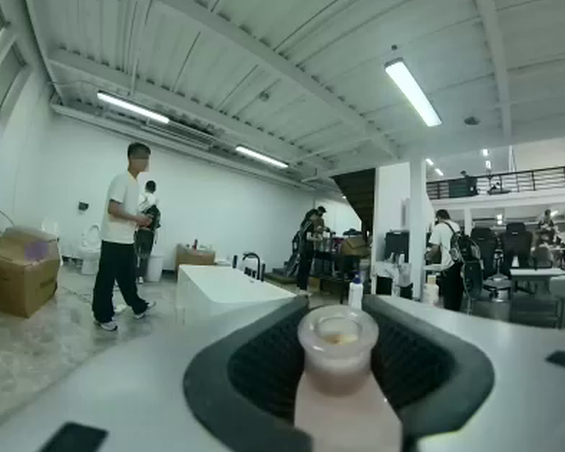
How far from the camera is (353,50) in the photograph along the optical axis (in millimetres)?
1171

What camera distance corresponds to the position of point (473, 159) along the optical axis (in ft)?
10.564

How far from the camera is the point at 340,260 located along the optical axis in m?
3.053

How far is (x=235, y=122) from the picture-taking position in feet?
8.322

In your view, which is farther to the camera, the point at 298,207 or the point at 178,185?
the point at 298,207

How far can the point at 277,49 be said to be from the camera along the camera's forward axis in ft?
4.322

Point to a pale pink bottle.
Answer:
(342, 415)

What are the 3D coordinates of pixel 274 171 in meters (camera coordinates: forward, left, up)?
(4.006, 0.167, 1.013)

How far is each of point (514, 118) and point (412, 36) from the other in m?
1.544

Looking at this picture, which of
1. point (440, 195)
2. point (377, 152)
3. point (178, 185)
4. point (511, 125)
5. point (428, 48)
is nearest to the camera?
point (428, 48)

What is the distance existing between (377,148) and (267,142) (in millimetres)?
1567

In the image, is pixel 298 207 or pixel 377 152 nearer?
pixel 377 152

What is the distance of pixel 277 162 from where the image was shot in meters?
3.194

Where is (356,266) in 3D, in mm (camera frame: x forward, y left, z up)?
(3055, -1056, -613)

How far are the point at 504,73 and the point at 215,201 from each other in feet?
12.804

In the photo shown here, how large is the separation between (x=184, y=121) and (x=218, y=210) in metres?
1.485

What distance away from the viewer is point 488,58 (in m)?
0.781

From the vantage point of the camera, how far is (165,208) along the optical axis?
3157mm
